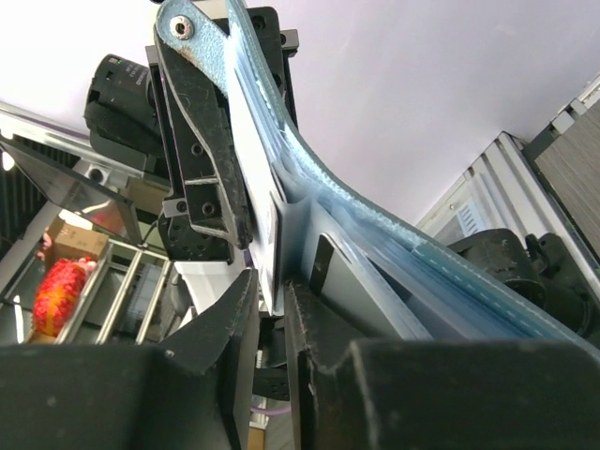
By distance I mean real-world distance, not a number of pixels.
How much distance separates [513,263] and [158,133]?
319 millimetres

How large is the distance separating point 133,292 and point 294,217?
424.7 centimetres

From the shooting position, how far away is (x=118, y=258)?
4.148m

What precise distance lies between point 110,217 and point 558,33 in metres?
0.702

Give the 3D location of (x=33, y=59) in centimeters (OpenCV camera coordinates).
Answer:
(-39.4, -24.4, 57.4)

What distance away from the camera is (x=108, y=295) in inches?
154.34

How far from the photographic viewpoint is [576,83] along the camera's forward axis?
58.5 centimetres

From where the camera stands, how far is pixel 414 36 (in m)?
0.550

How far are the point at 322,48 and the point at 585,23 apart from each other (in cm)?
33.4

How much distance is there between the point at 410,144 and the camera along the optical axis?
66.4 centimetres

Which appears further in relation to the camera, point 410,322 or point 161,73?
point 161,73

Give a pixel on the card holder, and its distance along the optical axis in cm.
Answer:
(410,262), 8.7 cm

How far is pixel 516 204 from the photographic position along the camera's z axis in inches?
22.15

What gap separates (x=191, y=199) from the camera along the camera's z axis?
0.200m

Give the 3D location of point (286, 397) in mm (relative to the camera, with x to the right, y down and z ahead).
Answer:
(-16, 200, 467)

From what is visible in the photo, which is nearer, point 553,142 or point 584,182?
point 584,182

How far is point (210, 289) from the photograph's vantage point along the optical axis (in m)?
0.374

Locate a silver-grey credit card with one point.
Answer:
(264, 234)

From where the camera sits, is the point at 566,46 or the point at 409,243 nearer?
the point at 409,243
